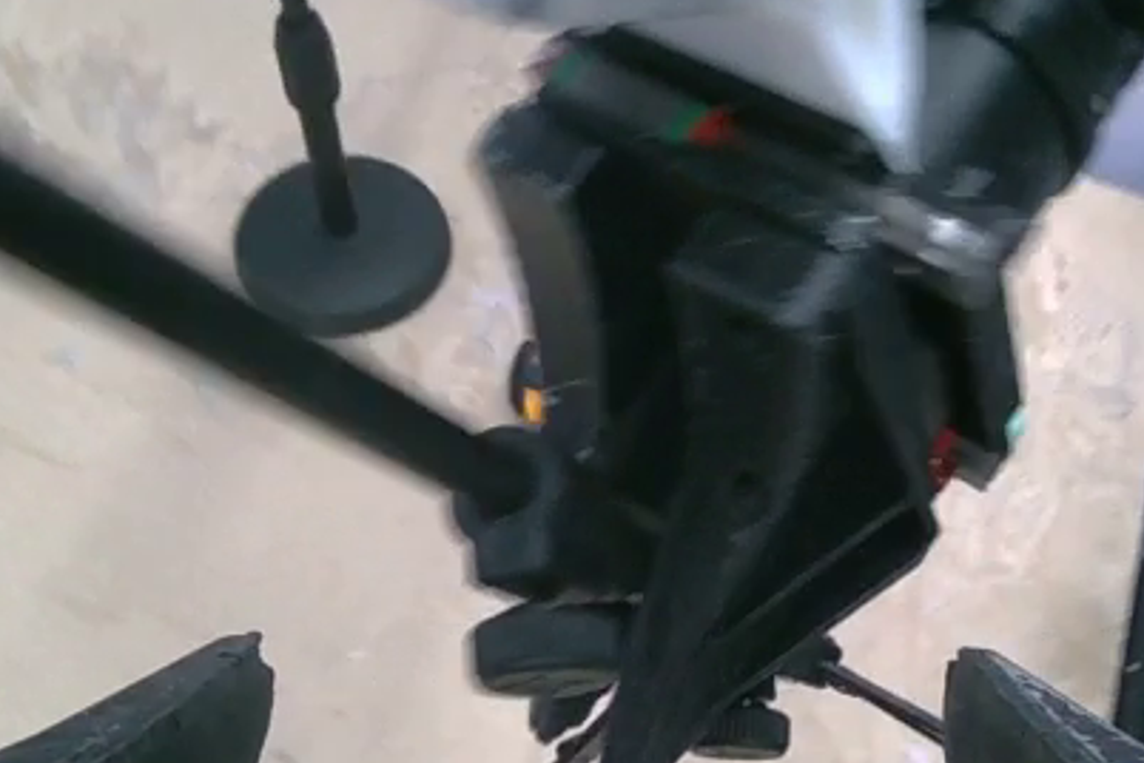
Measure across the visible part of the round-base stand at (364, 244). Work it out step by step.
Actual size ≈ 10.5 cm
Edges: (237, 260), (447, 235)
Apparent size = √((447 - 237)² + (260 - 235)²) = 211 px
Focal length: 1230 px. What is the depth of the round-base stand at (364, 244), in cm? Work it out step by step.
Distance from the camera = focal length × actual size / apparent size = 1230 × 10.5 / 211 = 61.2 cm
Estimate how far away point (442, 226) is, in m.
0.634
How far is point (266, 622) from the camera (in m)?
0.535
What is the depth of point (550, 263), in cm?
18.5
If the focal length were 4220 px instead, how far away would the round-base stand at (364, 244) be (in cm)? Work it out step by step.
Distance from the camera = focal length × actual size / apparent size = 4220 × 10.5 / 211 = 210.0 cm
